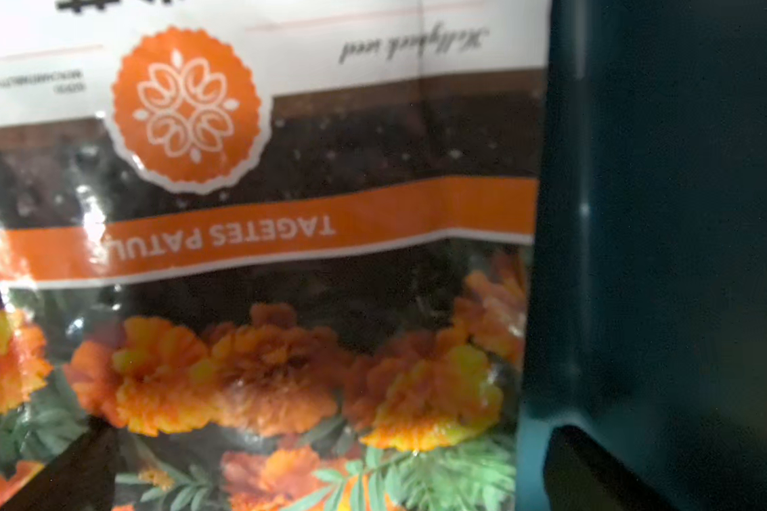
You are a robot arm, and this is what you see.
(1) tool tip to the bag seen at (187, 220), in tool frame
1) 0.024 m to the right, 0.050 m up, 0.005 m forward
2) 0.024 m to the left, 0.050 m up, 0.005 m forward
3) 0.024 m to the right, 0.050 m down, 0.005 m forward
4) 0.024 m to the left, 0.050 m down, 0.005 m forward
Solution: 2
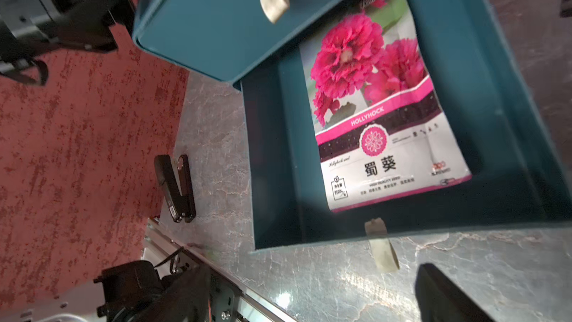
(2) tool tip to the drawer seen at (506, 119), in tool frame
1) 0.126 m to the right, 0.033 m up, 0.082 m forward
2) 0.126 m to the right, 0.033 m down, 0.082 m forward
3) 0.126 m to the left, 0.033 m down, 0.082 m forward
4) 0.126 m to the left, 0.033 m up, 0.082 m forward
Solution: 1
